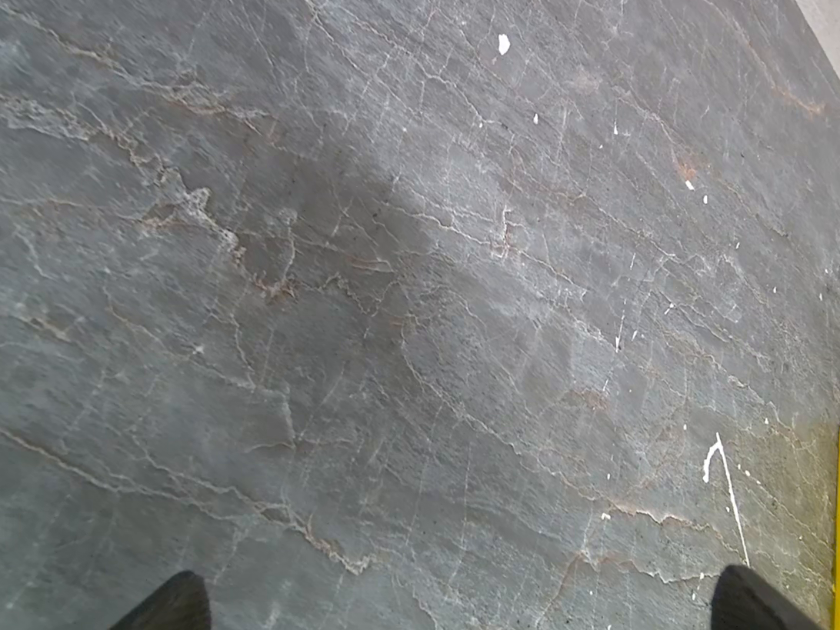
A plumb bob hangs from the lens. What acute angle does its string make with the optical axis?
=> 30°
